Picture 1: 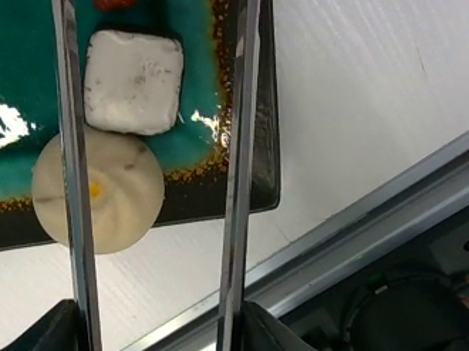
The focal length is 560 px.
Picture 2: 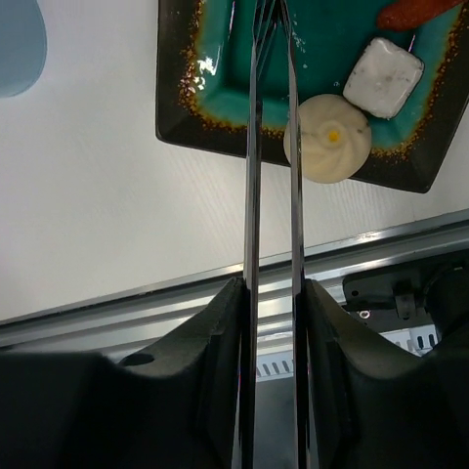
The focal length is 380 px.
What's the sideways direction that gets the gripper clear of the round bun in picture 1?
Right.
